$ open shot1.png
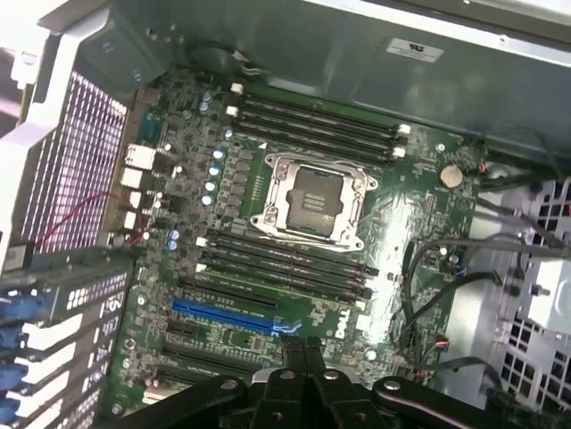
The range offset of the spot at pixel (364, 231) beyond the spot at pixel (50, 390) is 9.1 centimeters.
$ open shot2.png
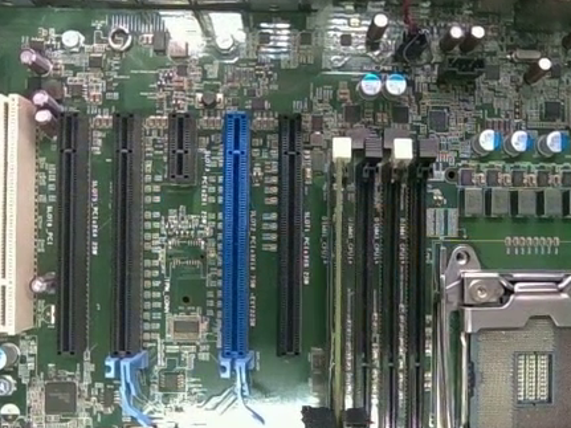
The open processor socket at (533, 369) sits 19.9 centimeters from the camera.
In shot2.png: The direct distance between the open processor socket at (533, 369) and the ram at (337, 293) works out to 8.4 centimeters.
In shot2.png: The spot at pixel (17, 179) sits 19.7 centimeters from the camera.
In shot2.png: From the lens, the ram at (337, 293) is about 20.2 centimeters away.
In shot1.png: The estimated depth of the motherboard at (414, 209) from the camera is 32.1 centimeters.
